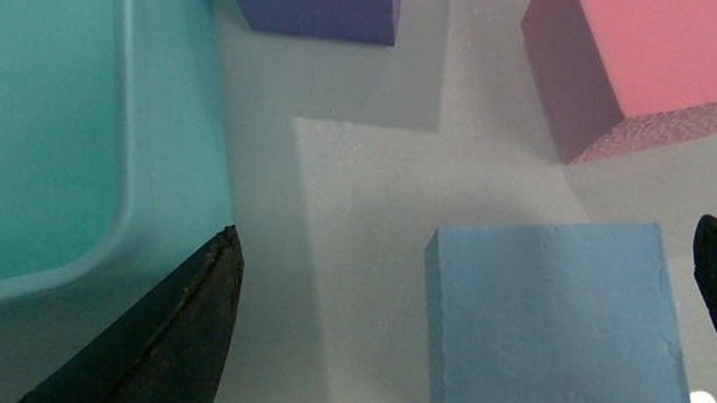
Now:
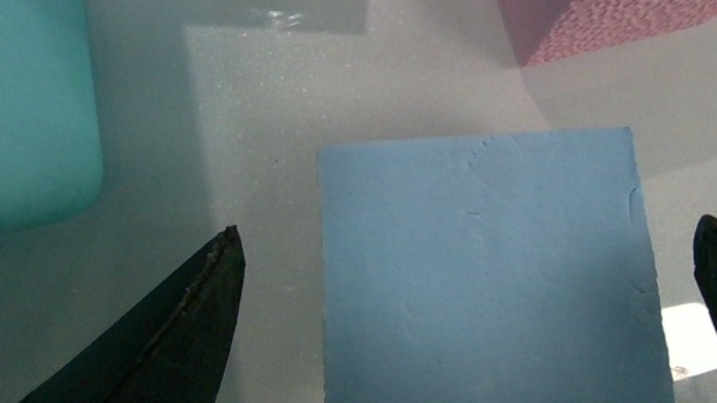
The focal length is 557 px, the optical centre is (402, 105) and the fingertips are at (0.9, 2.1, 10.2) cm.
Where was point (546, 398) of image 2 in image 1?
out of view
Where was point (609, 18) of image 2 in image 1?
[637, 136]
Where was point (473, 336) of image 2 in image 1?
[549, 371]
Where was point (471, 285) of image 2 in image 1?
[548, 333]
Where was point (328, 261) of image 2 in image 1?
[446, 312]
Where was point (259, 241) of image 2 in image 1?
[358, 297]
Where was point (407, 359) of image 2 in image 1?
[503, 385]
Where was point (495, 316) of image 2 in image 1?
[564, 356]
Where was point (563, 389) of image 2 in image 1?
out of view
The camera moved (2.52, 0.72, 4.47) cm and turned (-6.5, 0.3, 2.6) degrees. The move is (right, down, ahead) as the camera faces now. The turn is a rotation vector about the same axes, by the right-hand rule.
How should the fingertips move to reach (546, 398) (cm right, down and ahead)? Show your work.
In image 1: out of view, so can't triangulate
Depth ≈ 9.2 cm
Right of the camera = (x - centre x) × depth / focal length = (546 - 402) × 9.2 / 557 = 2.4 cm
Down from the camera = (y - centre y) × depth / focal length = (398 - 105) × 9.2 / 557 = 4.8 cm
From the fingertips = (right, down, depth) - fingertips = (2.4, 4.8, 9.2) - (0.9, 2.1, 10.2) = (1.5, 2.7, -1.0) cm
Between the fingers? no
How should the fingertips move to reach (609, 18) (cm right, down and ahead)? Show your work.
In image 1: (637, 136)
Lens distortion: small
Without the rotation = (637, 136) rotated by (6.5, -0.3, -2.6) degrees = (634, 62)
Shift in y = 62 - 18 = 44 px
Pixels from centre = 62 - 105 = -43 px
Depth = (focal length × move down - pixels from centre × move ahead) / shift = (557 × 0.72 - (-43) × 4.47) / 44 = (401.04 - (-192.21)) / 44 = 593.25 / 44 = 13.5 cm
Right of the camera = (x - centre x) × depth / focal length = (609 - 402) × 13.5 / 557 = 5.0 cm
Down from the camera = (y - centre y) × depth / focal length = (18 - 105) × 13.5 / 557 = -2.1 cm
From the fingertips = (right, down, depth) - fingertips = (5.0, -2.1, 13.5) - (0.9, 2.1, 10.2) = (4.1, -4.2, 3.3) cm
Between the fingers? no
